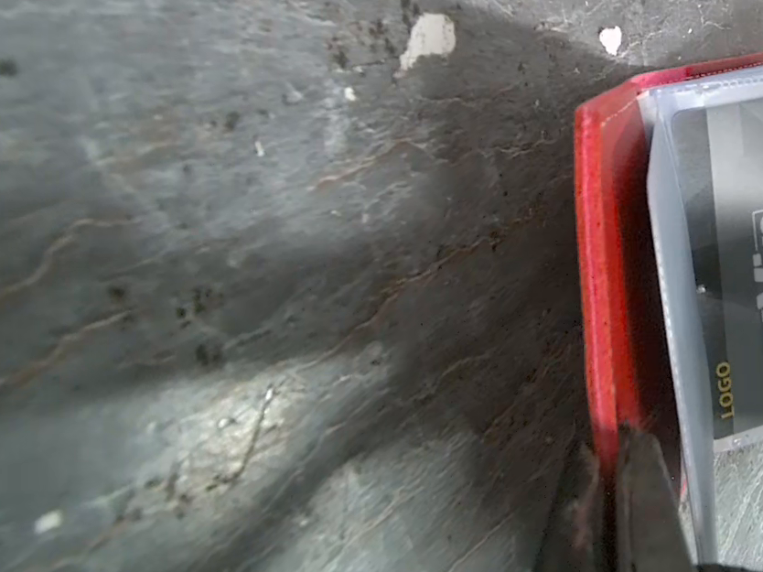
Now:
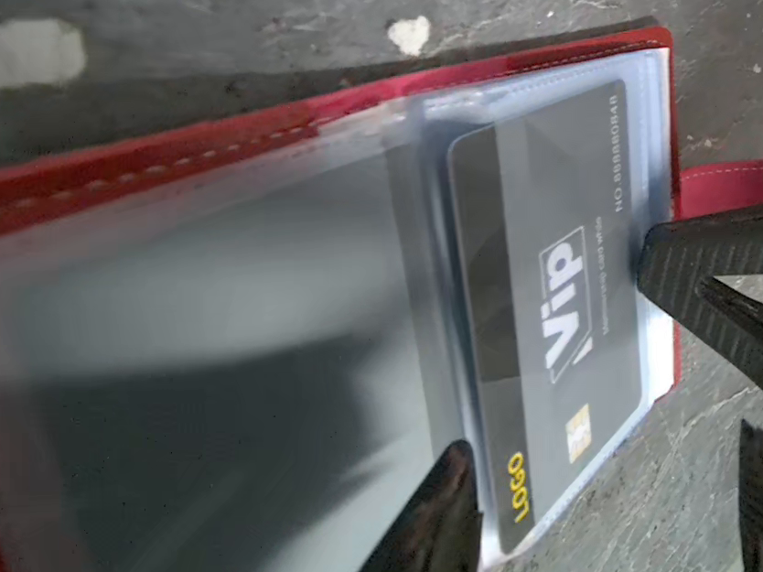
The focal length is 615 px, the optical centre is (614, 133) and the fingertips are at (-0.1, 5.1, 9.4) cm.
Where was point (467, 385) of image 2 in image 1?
[692, 294]
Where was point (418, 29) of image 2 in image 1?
[615, 35]
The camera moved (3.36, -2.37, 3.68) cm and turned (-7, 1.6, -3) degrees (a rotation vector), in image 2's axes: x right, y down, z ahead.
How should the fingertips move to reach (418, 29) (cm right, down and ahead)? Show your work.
In image 1: (615, 35)
Lens distortion: small
With the camera's turn undone = (615, 35) rotated by (7, -1.6, 3) degrees = (605, -44)
Disparity in x = 605 - 418 = 187 px
Pixels from centre = 605 - 614 = -9 px
Depth = (focal length * move right - pixels from centre * move ahead) / disparity = (615 * 3.36 - (-9) * 3.68) / 187 = (2066.4 - (-33.12)) / 187 = 2099.52 / 187 = 11.2 cm
Right of the camera = (x - centre x) * depth / focal length = (418 - 614) * 11.2 / 615 = -3.6 cm
Down from the camera = (y - centre y) * depth / focal length = (29 - 133) * 11.2 / 615 = -1.9 cm
From the fingertips = (right, down, depth) - fingertips = (-3.6, -1.9, 11.2) - (-0.1, 5.1, 9.4) = (-3.5, -7.0, 1.8) cm
Is that point where the fingertips would close? no
